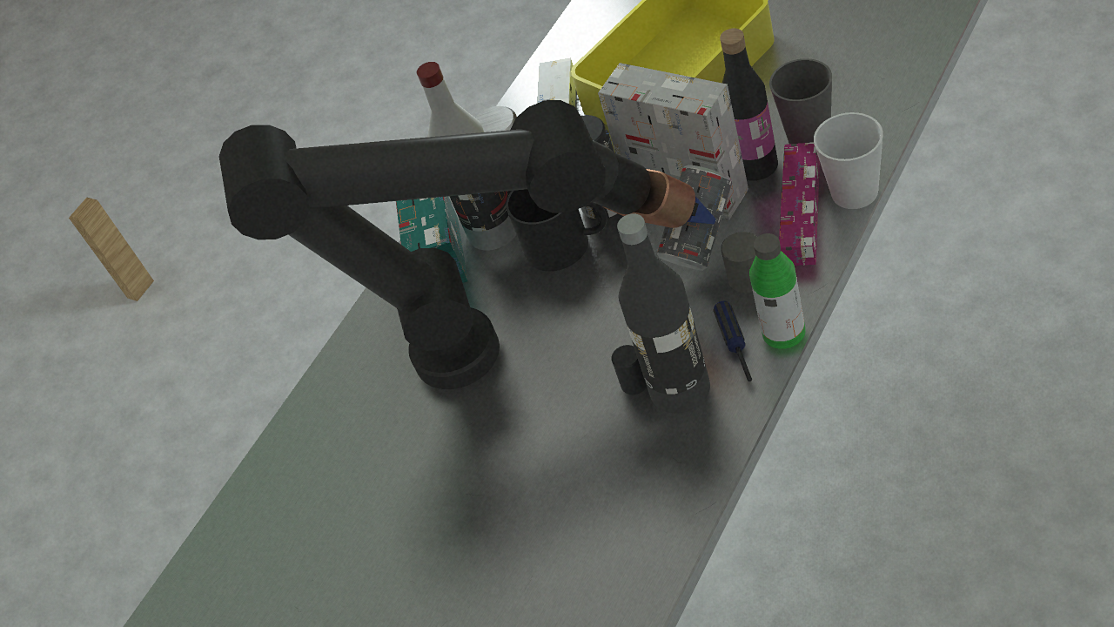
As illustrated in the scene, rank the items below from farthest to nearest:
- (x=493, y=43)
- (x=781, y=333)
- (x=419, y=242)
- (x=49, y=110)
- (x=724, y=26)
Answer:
(x=49, y=110)
(x=493, y=43)
(x=724, y=26)
(x=419, y=242)
(x=781, y=333)

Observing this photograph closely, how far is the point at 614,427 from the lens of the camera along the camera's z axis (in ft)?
5.72

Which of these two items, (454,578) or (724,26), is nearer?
(454,578)

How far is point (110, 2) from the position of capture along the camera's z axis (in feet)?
14.03

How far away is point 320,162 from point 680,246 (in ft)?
1.55

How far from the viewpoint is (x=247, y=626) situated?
168.7 centimetres

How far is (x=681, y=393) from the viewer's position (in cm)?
170.2

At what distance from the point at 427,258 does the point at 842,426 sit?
1197mm

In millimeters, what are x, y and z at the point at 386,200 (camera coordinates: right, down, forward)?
(-191, -127, 1600)

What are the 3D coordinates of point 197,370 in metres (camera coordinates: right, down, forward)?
(-0.812, 0.129, 3.211)

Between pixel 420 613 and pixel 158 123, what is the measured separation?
99.49 inches

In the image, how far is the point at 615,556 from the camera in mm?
1626

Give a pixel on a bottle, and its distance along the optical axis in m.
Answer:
(661, 324), 1.603 m

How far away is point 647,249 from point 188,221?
7.374ft

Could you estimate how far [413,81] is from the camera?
3682 millimetres

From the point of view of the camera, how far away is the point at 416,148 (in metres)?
1.58

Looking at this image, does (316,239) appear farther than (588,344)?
No

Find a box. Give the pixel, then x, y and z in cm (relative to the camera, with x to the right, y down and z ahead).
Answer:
(800, 203), at (31.6, -14.3, 185.0)

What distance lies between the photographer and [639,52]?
85.49 inches
